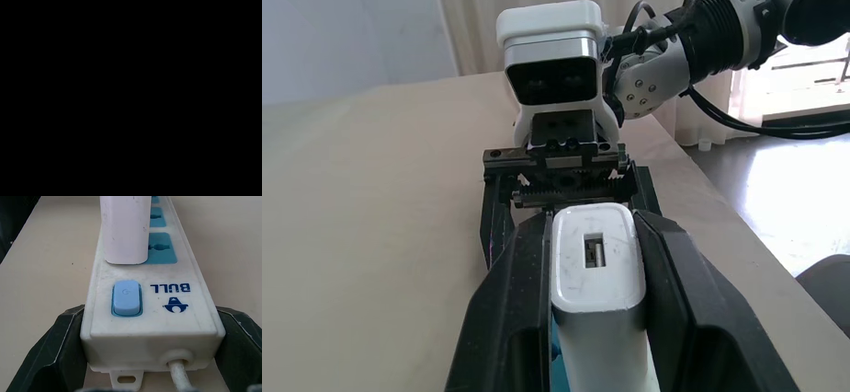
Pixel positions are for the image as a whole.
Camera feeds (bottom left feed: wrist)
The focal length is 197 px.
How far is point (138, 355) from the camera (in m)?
0.079
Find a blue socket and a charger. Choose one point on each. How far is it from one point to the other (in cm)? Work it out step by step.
Blue socket: at (161, 254), depth ≈ 10.5 cm
Charger: at (126, 218), depth ≈ 8.5 cm
Difference across the image ≈ 2.2 cm
Depth difference = 10.5 - 8.5 = 2.0 cm
Straight-line distance = √(difference across the image² + depth difference²) = √(2.2² + 2.0²) = 3.0 cm
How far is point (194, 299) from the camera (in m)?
0.083
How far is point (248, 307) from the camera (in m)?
0.129
